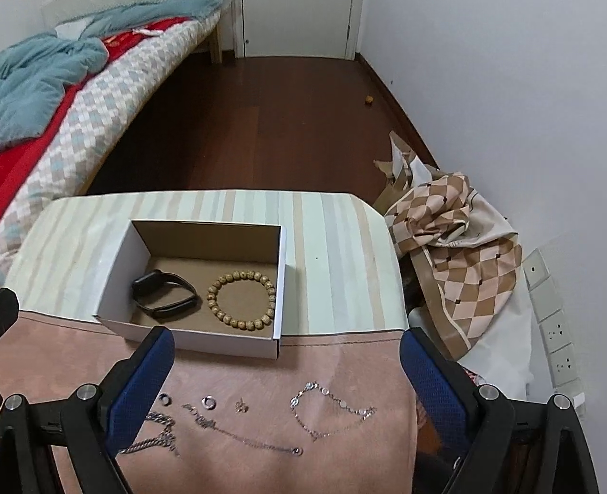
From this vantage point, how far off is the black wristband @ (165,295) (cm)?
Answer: roughly 31.5 cm
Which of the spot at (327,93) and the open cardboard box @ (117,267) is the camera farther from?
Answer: the spot at (327,93)
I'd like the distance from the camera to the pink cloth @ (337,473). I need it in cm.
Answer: roughly 22.1 cm
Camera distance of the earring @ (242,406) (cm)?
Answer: roughly 25.6 cm
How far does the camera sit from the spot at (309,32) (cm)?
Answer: roughly 179.8 cm
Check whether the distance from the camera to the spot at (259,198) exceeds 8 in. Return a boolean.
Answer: true
